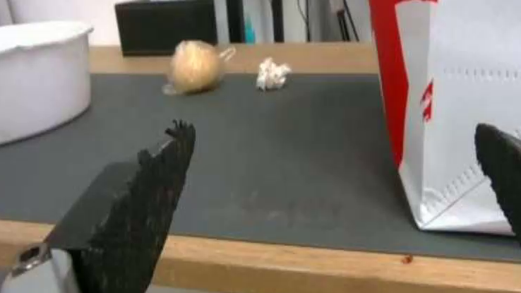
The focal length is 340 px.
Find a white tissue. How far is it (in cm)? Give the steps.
Pixel: (271, 78)
Endpoints: (258, 71), (285, 81)
Apparent size = √((285 − 258)² + (81 − 71)²) = 29 px
True size ≈ 4.7 cm
Depth = focal length × true size ÷ apparent size = 340 × 4.7 ÷ 29 = 55.1 cm
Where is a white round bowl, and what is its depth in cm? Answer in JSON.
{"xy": [31, 81], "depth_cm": 43.5}
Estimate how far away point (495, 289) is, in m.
0.225
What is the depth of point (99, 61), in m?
0.830
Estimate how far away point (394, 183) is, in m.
0.324
